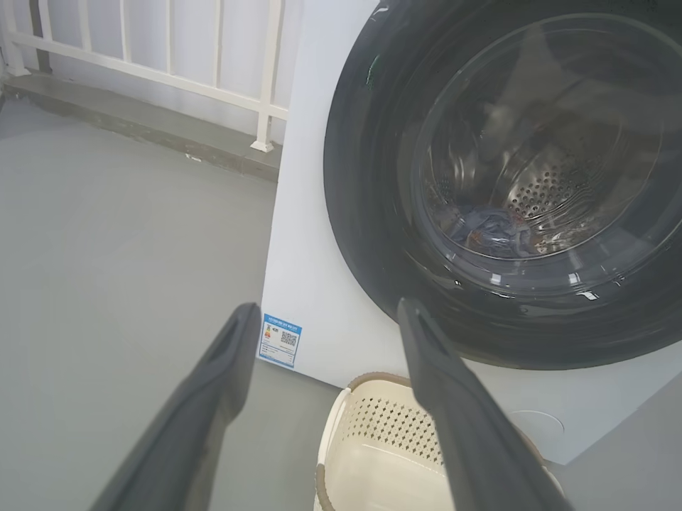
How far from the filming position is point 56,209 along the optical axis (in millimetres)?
918

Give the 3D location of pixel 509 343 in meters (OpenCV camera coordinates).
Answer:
(0.222, 0.116, 0.444)

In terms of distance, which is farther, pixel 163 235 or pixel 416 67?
pixel 163 235

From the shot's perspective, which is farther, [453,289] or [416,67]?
[453,289]

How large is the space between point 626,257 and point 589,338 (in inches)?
4.31

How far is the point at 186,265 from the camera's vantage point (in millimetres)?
844

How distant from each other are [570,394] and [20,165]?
61.18 inches

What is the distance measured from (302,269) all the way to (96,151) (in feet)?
3.886

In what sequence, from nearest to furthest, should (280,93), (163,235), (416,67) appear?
(416,67) → (163,235) → (280,93)

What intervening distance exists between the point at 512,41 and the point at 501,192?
0.161 m

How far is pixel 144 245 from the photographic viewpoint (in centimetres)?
87.1

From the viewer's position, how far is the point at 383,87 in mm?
351

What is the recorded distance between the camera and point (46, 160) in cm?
112.8

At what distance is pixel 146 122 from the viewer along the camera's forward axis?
1.296 meters

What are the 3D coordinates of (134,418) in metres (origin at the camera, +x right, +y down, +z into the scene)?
(-0.318, 0.252, 0.513)

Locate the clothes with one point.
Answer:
(489, 235)

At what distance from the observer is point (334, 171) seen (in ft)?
1.300

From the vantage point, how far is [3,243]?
2.511 ft
